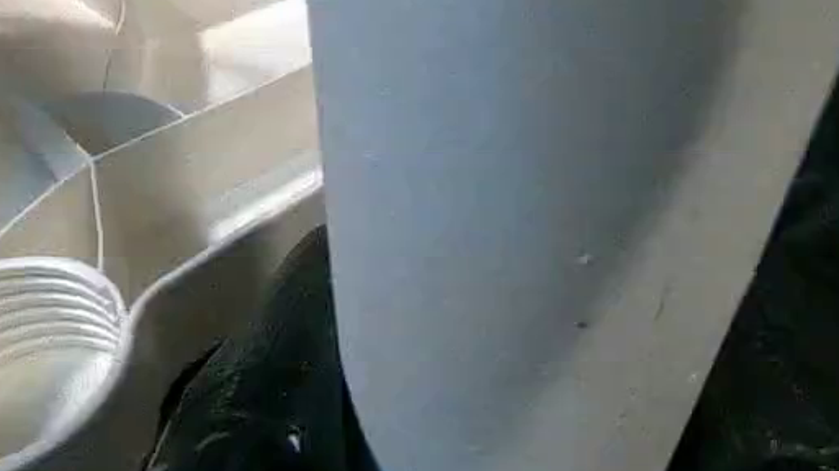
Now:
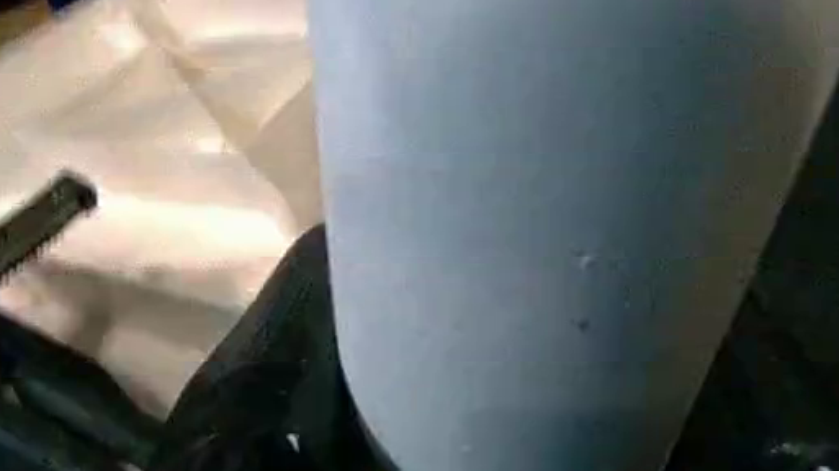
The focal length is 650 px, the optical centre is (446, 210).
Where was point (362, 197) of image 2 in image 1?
moved
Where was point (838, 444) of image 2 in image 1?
on the gripper
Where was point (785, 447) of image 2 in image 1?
on the gripper
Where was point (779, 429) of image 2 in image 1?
on the gripper
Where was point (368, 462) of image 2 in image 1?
on the gripper
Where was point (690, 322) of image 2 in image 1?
on the gripper
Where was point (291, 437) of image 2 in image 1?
on the gripper
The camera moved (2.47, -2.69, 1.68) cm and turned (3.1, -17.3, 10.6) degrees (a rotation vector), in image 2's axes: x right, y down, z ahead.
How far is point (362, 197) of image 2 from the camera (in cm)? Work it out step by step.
Match in image 1: it moved, so can't triangulate
Depth ≈ 5.5 cm
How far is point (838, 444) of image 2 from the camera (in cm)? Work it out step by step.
Match in image 1: it moves with the camera, so can't triangulate
Depth ≈ 6.2 cm
